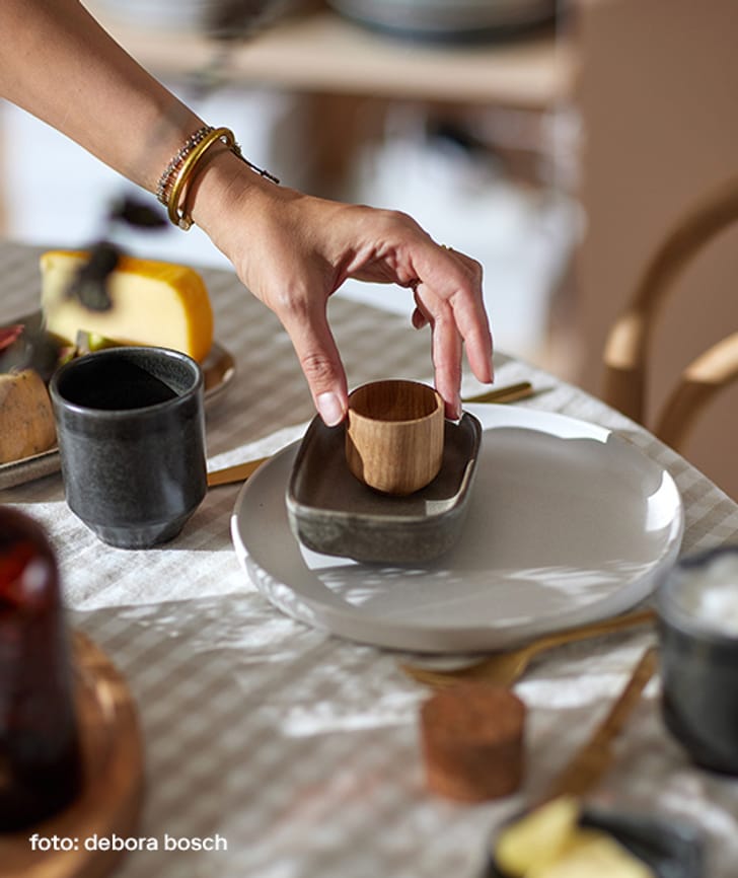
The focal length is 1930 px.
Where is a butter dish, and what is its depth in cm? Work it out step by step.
Position in the image: (375, 512)
Opposite edges: (288, 506), (470, 492)
Span in the image = √((470 − 288)² + (506 − 492)²) = 183 px
Physical span ≈ 8.6 cm
Distance from the camera = focal length × physical span ÷ span in the image = 1930 × 8.6 ÷ 183 = 90.7 cm
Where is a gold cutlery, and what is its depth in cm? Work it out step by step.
Position in the image: (250, 466)
Opposite edges: (208, 479), (530, 384)
Span in the image = √((530 − 208)² + (479 − 384)²) = 336 px
Physical span ≈ 17.3 cm
Distance from the camera = focal length × physical span ÷ span in the image = 1930 × 17.3 ÷ 336 = 99.4 cm
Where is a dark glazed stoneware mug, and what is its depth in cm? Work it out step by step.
Position in the image: (131, 442)
Opposite edges: (123, 349), (141, 547)
Span in the image = √((141 − 123)² + (547 − 349)²) = 199 px
Physical span ≈ 9.4 cm
Distance from the camera = focal length × physical span ÷ span in the image = 1930 × 9.4 ÷ 199 = 91.2 cm
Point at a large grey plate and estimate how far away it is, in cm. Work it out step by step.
Position in the image: (505, 554)
Opposite edges: (255, 584), (681, 508)
Span in the image = √((681 − 255)² + (584 − 508)²) = 433 px
Physical span ≈ 20.4 cm
Distance from the camera = focal length × physical span ÷ span in the image = 1930 × 20.4 ÷ 433 = 90.9 cm
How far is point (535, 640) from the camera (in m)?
0.856
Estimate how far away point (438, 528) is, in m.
0.879
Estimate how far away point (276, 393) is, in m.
1.080
